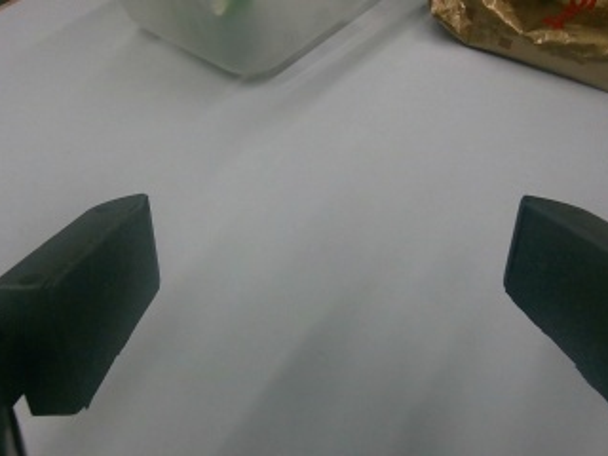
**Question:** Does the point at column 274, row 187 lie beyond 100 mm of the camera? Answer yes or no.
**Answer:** Yes.

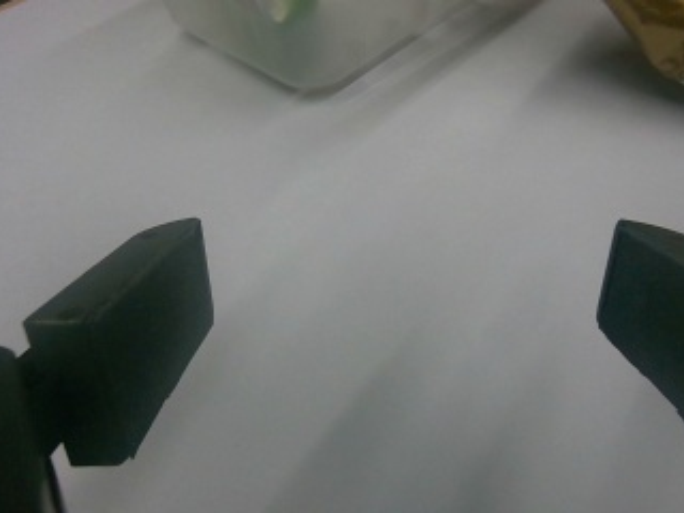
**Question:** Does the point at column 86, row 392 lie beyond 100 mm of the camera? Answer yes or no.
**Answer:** No.

